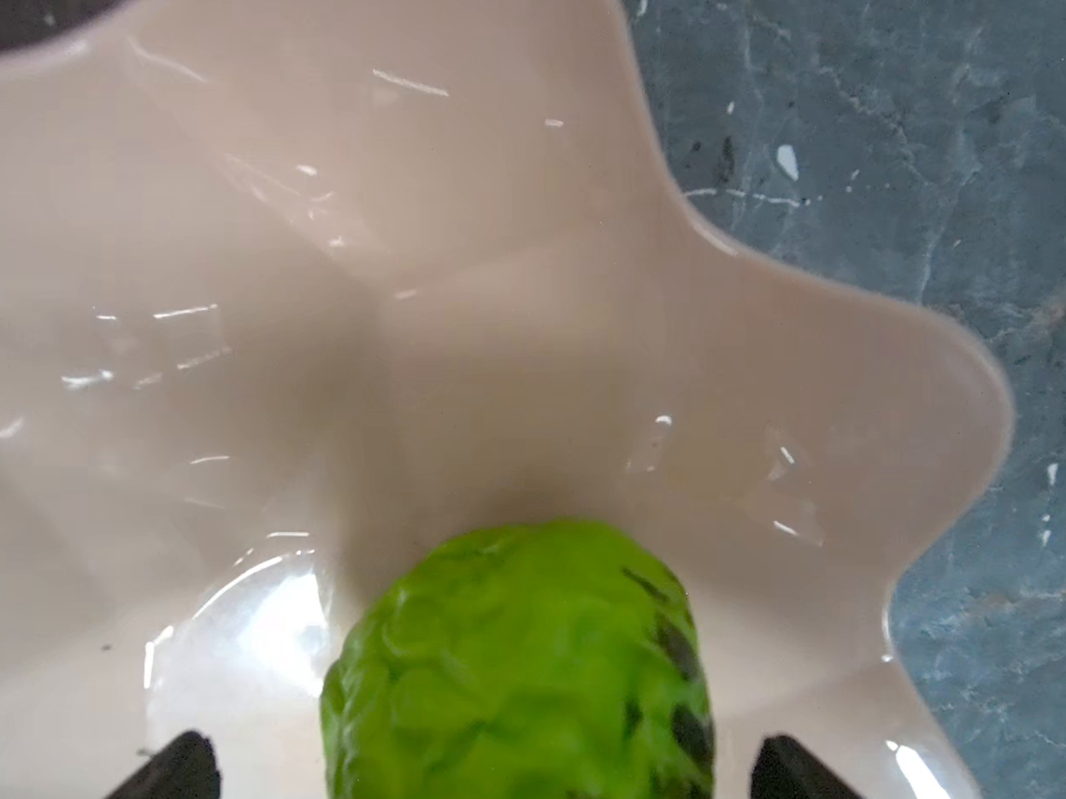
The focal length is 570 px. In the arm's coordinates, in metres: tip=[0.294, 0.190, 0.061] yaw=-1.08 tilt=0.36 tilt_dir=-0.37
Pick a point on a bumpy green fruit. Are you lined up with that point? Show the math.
Bumpy green fruit: at (522, 736)
Spot straight below the gripper: (483, 760)
Offset right in the image ≈ 0.000 m
Offset up in the image ≈ 0.018 m
Image right, in the arm's axes = (cos(yaw), sin(yaw)) = (cos(-1.08), sin(-1.08)) = (0.471, -0.882)
Image up, in the arm's axes = (-sin(yaw), cos(yaw)) = (0.882, 0.471)
Move = offset right × image right + offset up × image up = 0.000 × (0.471, -0.882) + 0.018 × (0.882, 0.471) = (0.016, 0.008) m
New position = tip + move = (0.294, 0.190) + (0.016, 0.008) = (0.310, 0.198) m
Distance to move = √(0.016² + 0.008²) = 0.018 m
Lined up (within 0.02 m)? 0.018 < 0.02, so yes
